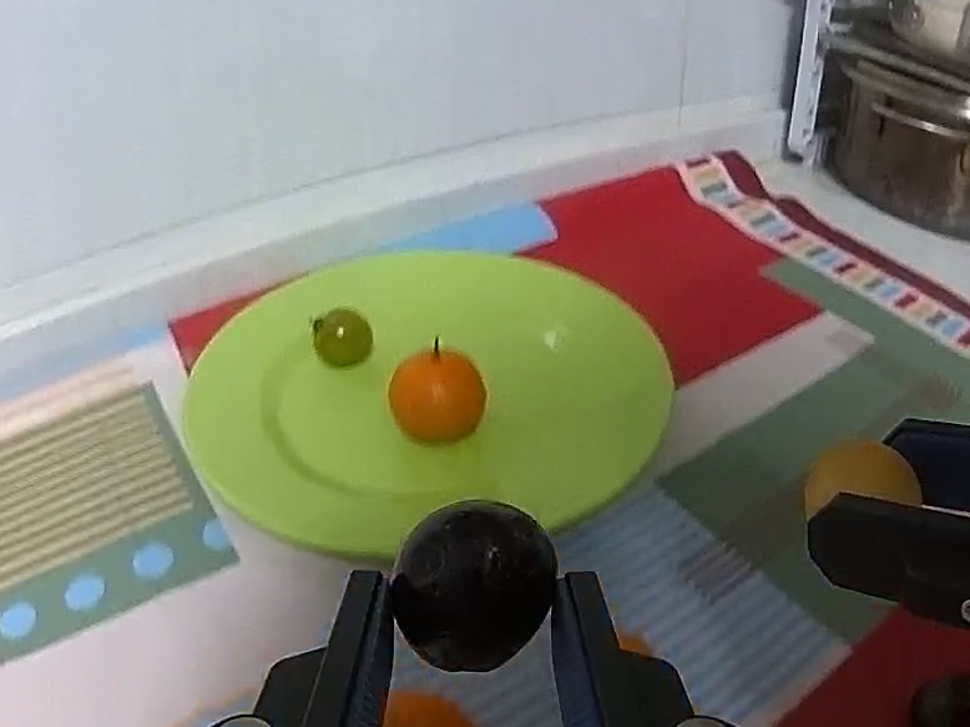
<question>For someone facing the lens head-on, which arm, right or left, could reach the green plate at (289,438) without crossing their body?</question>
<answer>Right.</answer>
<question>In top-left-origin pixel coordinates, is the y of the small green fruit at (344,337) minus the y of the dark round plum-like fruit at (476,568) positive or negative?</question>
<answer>Negative.</answer>
